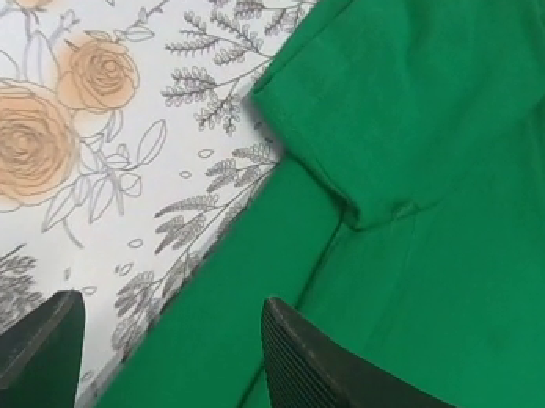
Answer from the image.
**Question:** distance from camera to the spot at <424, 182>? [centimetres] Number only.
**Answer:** 29.7

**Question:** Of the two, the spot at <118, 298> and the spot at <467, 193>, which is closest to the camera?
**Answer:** spot at <118, 298>

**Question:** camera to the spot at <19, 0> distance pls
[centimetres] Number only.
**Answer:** 20.5

